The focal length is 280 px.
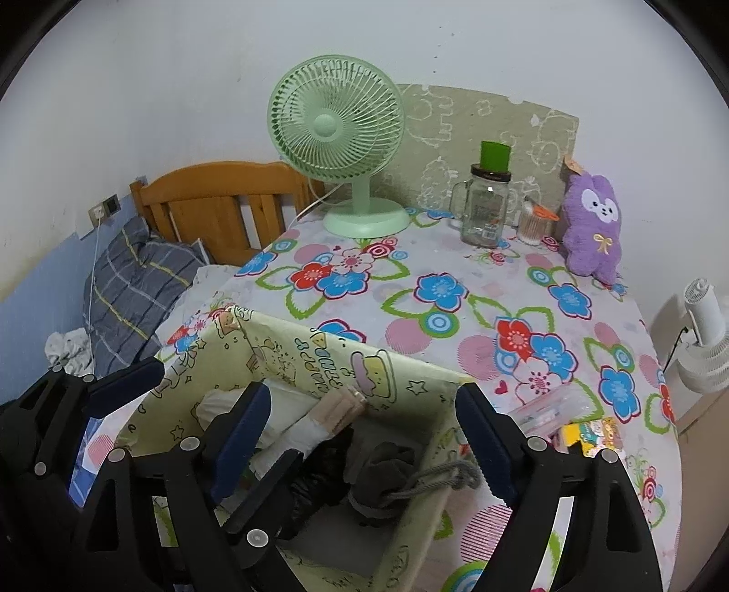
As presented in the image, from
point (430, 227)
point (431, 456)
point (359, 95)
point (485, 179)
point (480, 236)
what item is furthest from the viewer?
point (430, 227)

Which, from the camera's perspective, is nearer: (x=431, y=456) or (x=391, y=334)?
(x=431, y=456)

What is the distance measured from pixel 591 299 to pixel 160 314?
3.428 feet

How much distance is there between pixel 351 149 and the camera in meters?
0.360

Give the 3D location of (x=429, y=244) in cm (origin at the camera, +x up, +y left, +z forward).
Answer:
(12.0, -11.9, 47.8)

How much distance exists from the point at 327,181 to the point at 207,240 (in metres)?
0.679

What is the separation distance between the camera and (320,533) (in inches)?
6.25

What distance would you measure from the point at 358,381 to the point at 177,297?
30.56 inches

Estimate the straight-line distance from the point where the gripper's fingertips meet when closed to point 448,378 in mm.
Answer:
62

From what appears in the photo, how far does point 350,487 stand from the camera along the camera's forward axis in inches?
6.89

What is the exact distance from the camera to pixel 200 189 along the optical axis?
0.738m

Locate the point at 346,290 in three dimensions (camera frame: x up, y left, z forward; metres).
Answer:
(0.030, 0.022, 0.387)

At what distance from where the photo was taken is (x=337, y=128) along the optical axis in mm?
334

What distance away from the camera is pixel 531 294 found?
365mm

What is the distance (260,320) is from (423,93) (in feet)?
1.770

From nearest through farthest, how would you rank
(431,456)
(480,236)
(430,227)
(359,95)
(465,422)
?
(465,422) → (431,456) → (359,95) → (480,236) → (430,227)

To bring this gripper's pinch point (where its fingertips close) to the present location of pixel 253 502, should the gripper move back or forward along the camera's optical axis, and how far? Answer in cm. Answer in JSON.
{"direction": "back", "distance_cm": 5.5}

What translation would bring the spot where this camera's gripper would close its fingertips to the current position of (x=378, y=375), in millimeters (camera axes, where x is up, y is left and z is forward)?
(-5, -10, 55)

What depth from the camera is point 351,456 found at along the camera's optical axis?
19.5 cm

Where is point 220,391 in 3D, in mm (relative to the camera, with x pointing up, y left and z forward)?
(-60, 108, 189)

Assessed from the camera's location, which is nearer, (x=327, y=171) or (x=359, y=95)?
(x=359, y=95)

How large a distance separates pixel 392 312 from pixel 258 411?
26.6 centimetres

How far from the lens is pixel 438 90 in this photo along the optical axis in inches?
16.35

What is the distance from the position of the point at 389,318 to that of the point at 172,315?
0.454 meters

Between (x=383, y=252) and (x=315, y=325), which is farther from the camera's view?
(x=383, y=252)

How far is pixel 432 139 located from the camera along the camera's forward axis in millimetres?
493

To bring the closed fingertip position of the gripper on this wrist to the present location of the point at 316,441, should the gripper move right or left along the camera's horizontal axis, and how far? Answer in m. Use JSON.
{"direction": "left", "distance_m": 0.031}
